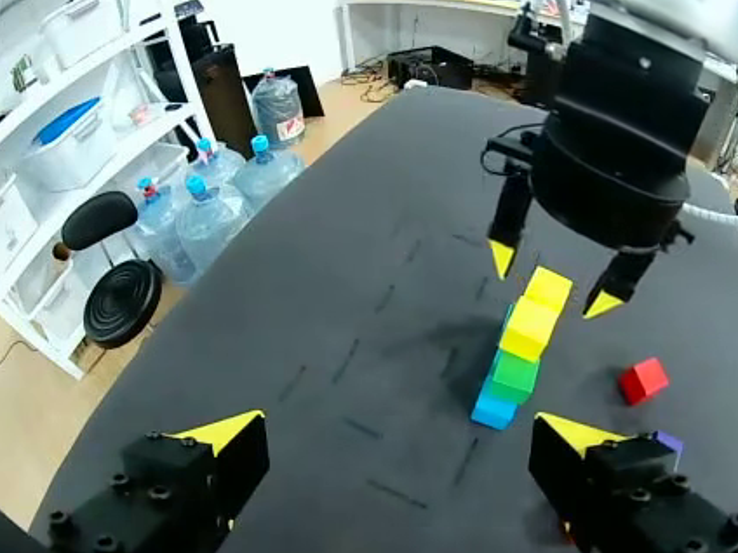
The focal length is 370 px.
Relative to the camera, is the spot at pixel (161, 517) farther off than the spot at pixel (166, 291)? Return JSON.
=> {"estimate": false}
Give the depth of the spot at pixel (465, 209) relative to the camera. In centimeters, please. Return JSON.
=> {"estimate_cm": 43.1}
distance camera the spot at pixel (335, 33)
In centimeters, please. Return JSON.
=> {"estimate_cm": 227.0}
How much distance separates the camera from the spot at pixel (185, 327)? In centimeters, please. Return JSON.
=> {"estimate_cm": 36.2}
